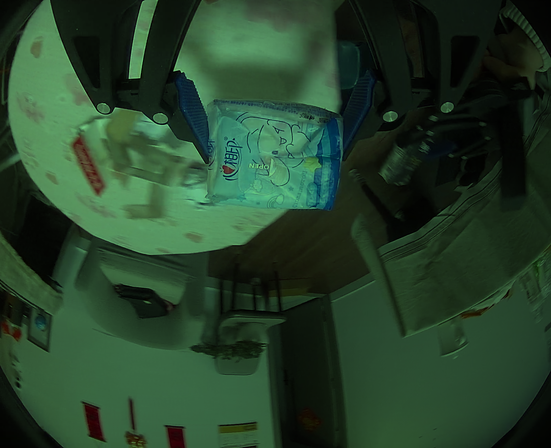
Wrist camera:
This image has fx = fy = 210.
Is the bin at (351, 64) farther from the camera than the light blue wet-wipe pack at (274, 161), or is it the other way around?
the bin
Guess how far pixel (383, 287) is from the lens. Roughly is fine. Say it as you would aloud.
twenty-one inches
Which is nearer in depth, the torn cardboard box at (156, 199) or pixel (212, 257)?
the torn cardboard box at (156, 199)
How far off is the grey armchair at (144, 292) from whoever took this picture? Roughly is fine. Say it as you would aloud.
thirty-seven inches
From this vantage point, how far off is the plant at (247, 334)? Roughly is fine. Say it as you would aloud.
forty-nine inches
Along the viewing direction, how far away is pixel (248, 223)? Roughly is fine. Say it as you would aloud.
twelve inches
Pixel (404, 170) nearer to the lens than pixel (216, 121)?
nope
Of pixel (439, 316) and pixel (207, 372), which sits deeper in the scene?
pixel (207, 372)
